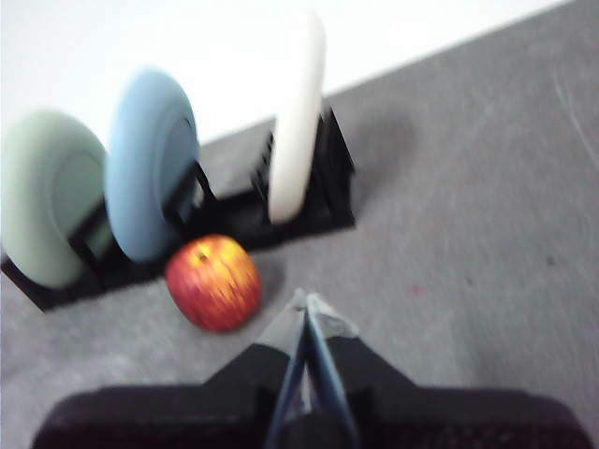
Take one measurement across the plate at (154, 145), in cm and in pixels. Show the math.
Real span ≈ 17.5 cm
Edge pixels: (125, 253), (171, 78)
Span in pixels = √((171 − 125)² + (253 − 78)²) = 181 px
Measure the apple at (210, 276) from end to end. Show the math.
Real span ≈ 8.2 cm
Edge pixels: (188, 243), (242, 324)
Span in pixels = √((242 − 188)² + (324 − 243)²) = 97 px
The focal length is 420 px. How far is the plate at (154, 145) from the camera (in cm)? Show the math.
Depth = focal length × real span / span in pixels = 420 × 17.5 / 181 = 40.6 cm
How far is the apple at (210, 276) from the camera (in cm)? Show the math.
Depth = focal length × real span / span in pixels = 420 × 8.2 / 97 = 35.5 cm
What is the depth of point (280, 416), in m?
0.081
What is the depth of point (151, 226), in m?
0.408
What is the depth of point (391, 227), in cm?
38.0
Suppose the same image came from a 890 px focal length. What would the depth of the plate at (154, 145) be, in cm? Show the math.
Depth = focal length × real span / span in pixels = 890 × 17.5 / 181 = 86.0 cm
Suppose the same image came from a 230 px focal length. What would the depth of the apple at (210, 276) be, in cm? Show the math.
Depth = focal length × real span / span in pixels = 230 × 8.2 / 97 = 19.4 cm
